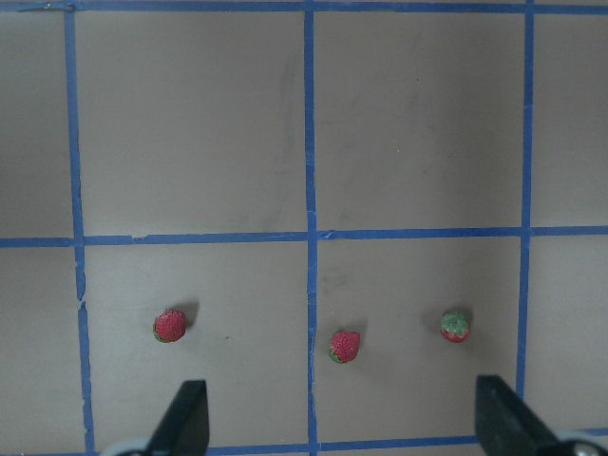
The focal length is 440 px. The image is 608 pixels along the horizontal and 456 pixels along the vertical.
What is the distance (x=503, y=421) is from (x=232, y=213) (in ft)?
1.22

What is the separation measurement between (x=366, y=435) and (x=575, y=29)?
0.50m

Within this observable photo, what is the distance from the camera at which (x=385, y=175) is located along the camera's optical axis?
47.1 centimetres

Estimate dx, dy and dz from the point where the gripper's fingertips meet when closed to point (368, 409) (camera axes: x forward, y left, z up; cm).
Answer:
(33.5, -5.8, -14.5)

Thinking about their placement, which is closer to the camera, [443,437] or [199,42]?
[199,42]

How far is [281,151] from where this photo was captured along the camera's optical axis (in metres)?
0.46

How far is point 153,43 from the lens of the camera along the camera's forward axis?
0.45 metres

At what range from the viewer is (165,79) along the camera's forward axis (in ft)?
1.47

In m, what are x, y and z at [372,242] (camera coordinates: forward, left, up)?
(0.477, -0.073, -0.015)

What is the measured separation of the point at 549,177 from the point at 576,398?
10.18 inches

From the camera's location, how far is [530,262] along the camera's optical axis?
1.605 feet

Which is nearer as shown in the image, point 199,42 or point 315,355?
point 199,42

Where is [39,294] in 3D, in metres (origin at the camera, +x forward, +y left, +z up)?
(0.461, 0.278, -0.069)

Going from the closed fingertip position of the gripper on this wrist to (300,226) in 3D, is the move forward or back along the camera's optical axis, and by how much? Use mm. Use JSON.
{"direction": "forward", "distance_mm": 311}

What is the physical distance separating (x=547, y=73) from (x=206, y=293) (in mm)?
434

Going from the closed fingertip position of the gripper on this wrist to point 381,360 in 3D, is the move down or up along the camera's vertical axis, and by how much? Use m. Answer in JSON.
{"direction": "down", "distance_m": 0.088}

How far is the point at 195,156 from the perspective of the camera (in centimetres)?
45.8

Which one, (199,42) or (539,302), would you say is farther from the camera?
(539,302)

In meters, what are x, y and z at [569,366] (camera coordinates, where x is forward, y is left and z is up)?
(0.504, -0.302, -0.157)

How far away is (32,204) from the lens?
17.80 inches

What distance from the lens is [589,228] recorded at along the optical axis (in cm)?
48.9

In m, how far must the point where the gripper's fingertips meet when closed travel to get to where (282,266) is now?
0.32

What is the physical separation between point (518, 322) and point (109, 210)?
0.46 meters

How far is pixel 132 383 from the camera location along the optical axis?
477 mm

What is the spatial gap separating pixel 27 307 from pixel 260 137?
303mm
